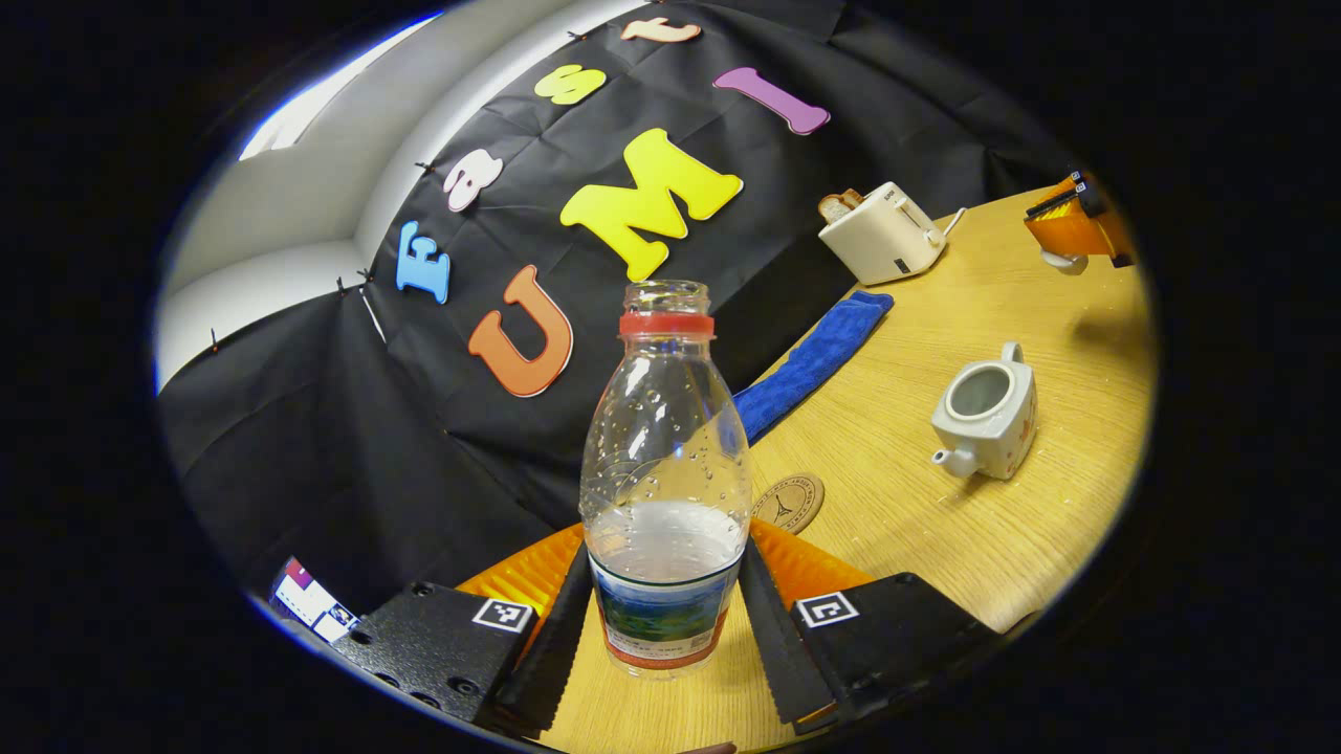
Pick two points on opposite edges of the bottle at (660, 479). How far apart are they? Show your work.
Actual size ≈ 5.4 cm
Edge pixels: (581, 479), (749, 479)
Size in pixels = 749 - 581 = 168 px
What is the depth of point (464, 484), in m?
0.699
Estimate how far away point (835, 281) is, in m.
0.592
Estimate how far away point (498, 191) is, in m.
0.653
